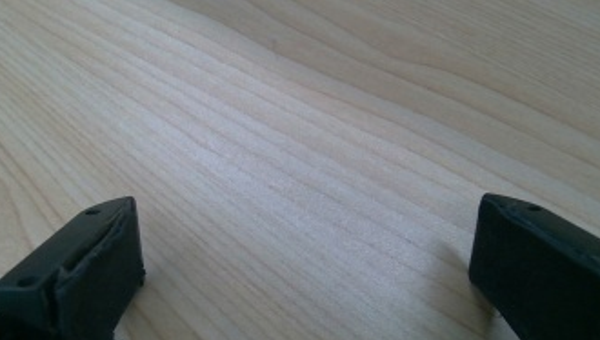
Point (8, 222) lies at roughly 10.2 cm from the camera.
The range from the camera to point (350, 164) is 11.9 cm.
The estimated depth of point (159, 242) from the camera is 10.3 cm.
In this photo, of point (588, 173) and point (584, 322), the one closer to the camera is point (584, 322).
